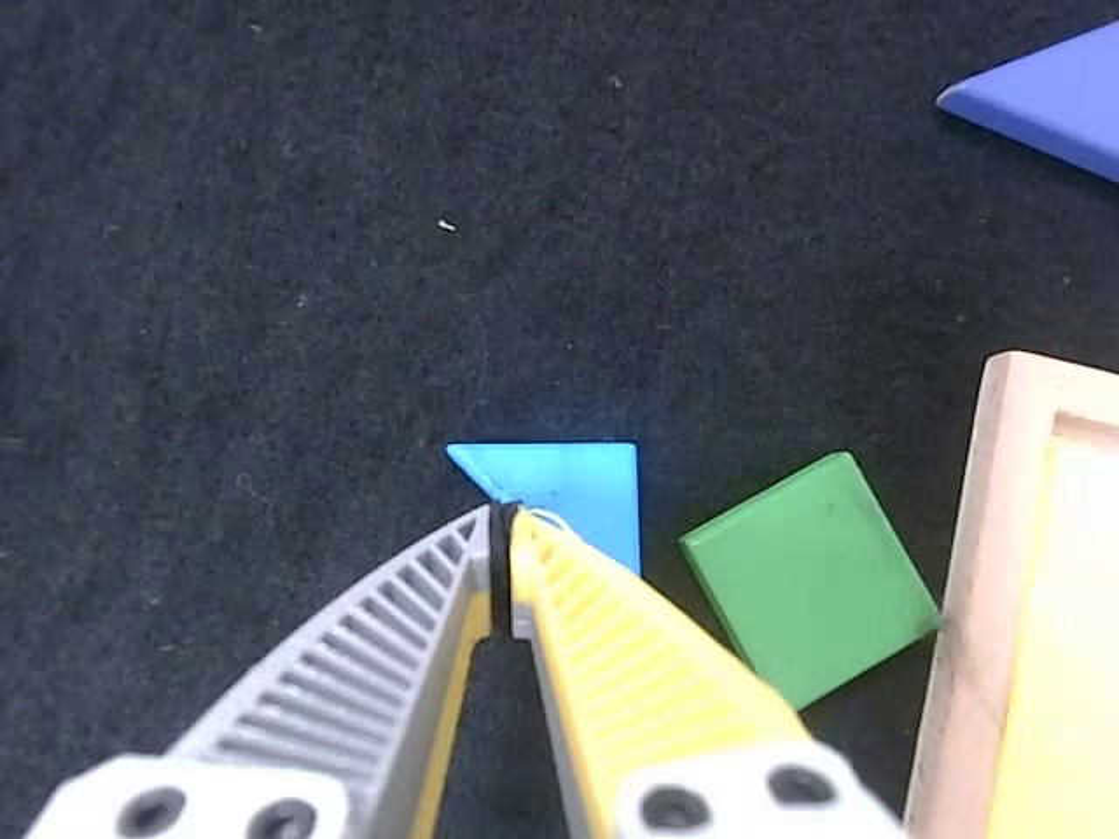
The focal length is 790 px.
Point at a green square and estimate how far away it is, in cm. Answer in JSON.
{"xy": [806, 572], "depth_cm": 14.1}
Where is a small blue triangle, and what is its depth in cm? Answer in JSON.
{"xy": [584, 481], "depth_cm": 14.1}
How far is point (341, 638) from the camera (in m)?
0.098
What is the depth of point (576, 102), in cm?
15.8
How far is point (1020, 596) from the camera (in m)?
0.145
